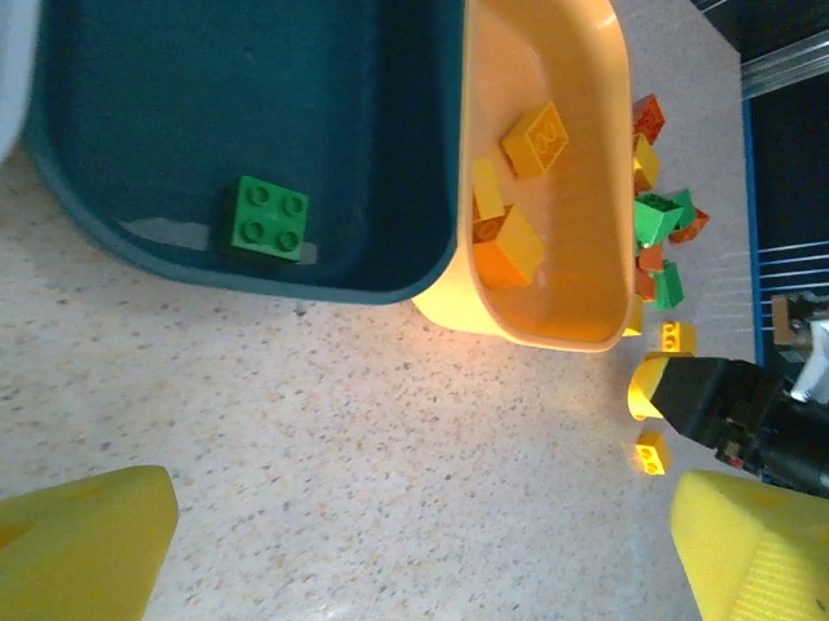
Which side of the image would the green brick at (268, 220) move toward on its way to the orange tub at (536, 52), the left or the right?
[A] left
[B] right
B
From the green brick at (268, 220), in which camera directions and by how much does the yellow brick at (536, 141) lie? Left/right, up/down, forward/back please.
[A] right: 0.146 metres, down: 0.075 metres, forward: 0.120 metres
[B] right: 0.146 metres, up: 0.075 metres, forward: 0.120 metres
[C] left: 0.146 metres, down: 0.075 metres, forward: 0.120 metres
[D] left: 0.146 metres, up: 0.075 metres, forward: 0.120 metres
B
If the orange tub at (536, 52) were slid to the green brick at (268, 220), which way would it move in the image, down or up?
[A] up
[B] down
B
The orange tub at (536, 52) is fixed in place. Closer to the camera or farther from it: which way does the green brick at (268, 220) have to go to reach it?
[A] closer
[B] farther
B
In this gripper camera view, is the green brick at (268, 220) too wide to fit between fingers that open to 0.061 metres?
[A] Yes
[B] No
B
